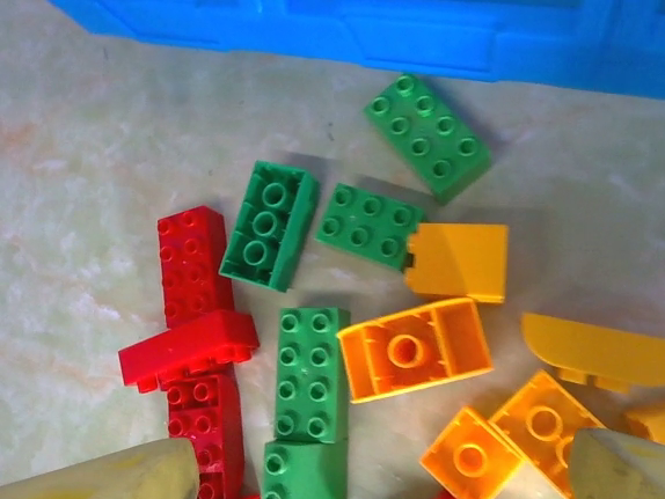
[request] If the blue tray near (660, 49) were knocked straight sideways toward the farther of the photo's left and right edges, which edge would it head for, right or left?
[reply] Left.
[request] After flipping this image so left swaps with right, is the green brick near (436, 144) on the right or left?
[reply] Left.
[request] Could the gripper sweep through the whole left half of the photo and hit the red lego near (191, 234)?
[reply] Yes.
[request] If the wrist turned the camera toward the green brick near (436, 144), would it be turning right or left?
[reply] Right.
[request] Coming at the red lego near (191, 234) from the side opposite the gripper: is that from the right or left in the image?
[reply] Left.
